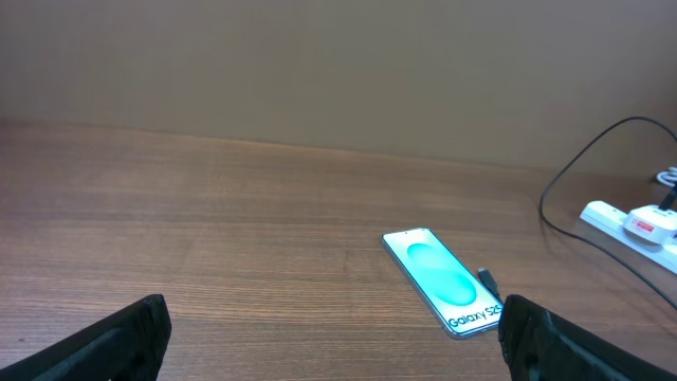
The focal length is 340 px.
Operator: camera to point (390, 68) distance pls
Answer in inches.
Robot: 22.3 in
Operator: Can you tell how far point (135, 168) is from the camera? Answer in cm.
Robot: 47.0 cm
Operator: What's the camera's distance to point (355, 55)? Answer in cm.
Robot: 55.0 cm
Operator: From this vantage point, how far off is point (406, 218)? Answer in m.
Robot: 0.463 m
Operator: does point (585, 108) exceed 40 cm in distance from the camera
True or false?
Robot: true
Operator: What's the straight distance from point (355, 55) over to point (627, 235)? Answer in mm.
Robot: 479 mm
